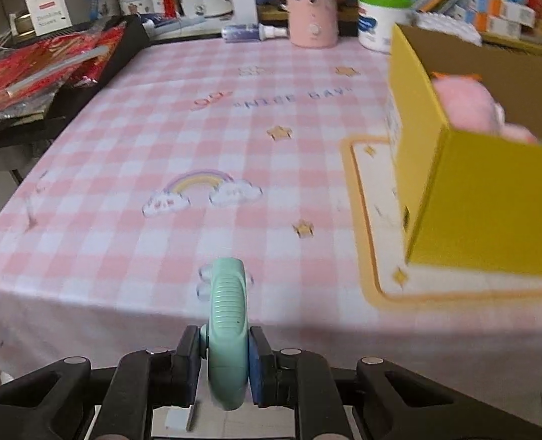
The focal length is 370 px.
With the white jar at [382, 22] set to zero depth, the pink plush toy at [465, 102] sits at -301 mm.
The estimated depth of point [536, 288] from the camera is 246 mm.
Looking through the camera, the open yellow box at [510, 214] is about 216 mm away.
